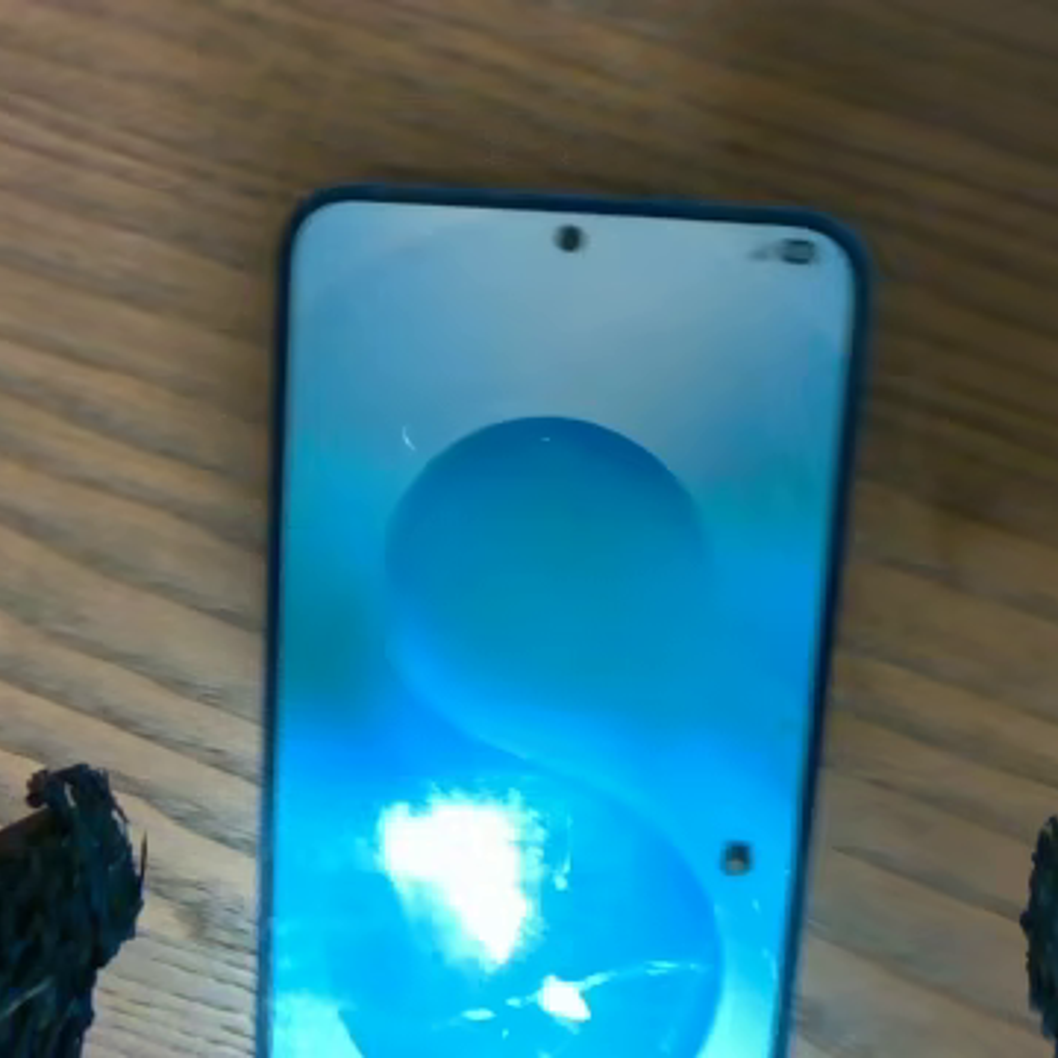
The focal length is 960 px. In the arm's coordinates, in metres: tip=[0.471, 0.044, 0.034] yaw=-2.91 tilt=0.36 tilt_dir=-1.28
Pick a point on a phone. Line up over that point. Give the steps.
Phone: at (568, 362)
Where the gripper would land: (578, 762)
Gap right in the image ≈ -0.002 m
Gap up in the image ≈ 0.053 m
Image right, in the arm's axes = (cos(yaw), sin(yaw)) = (cos(-2.91), sin(-2.91)) = (-0.973, -0.230)
Image up, in the arm's axes = (-sin(yaw), cos(yaw)) = (0.230, -0.973)
Move = gap right · image right + gap up · image up = -0.002 · (-0.973, -0.230) + 0.053 · (0.230, -0.973) = (0.014, -0.051) m
Target = tip + move = (0.471, 0.044) + (0.014, -0.051) = (0.485, -0.007) m
Distance to move = √(0.014² + (-0.051)²) = 0.053 m
Lined up already (within 0.02 m)? 0.053 ≥ 0.02, so no
